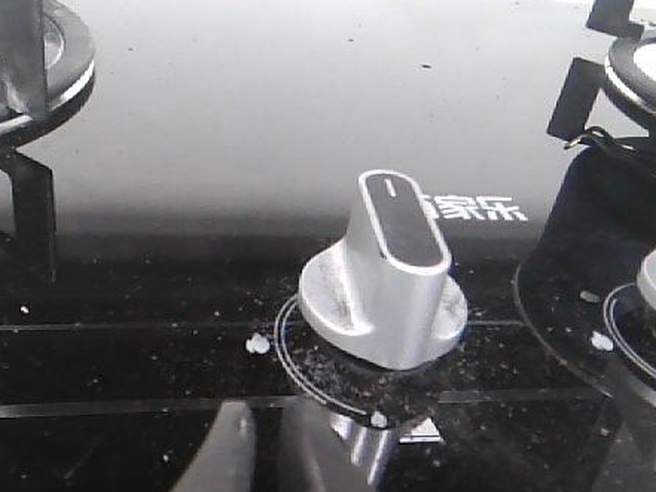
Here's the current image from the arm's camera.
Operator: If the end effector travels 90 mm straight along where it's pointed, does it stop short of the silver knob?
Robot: No.
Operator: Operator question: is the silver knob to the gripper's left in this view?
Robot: No.
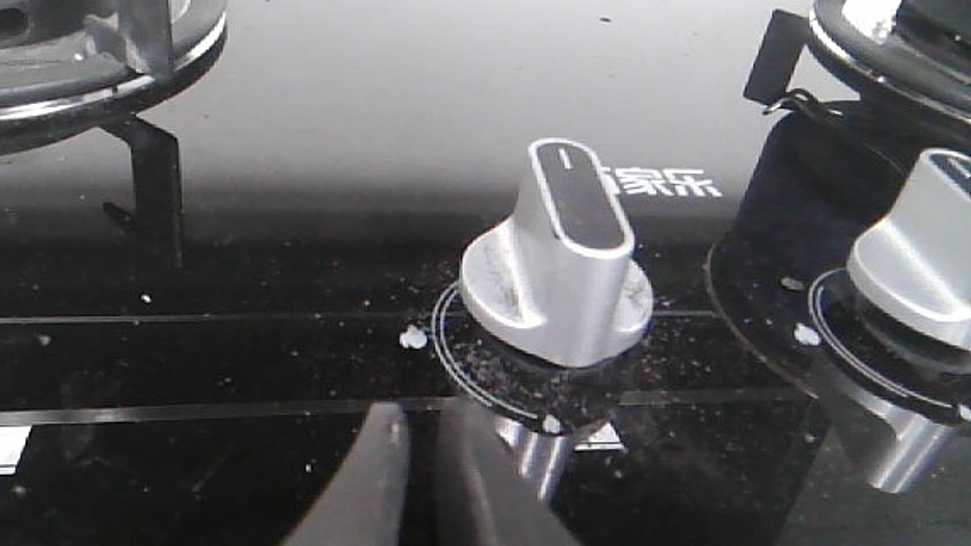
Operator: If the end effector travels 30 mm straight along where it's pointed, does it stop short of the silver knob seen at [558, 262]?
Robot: Yes.
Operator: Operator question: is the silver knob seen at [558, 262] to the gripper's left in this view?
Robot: No.
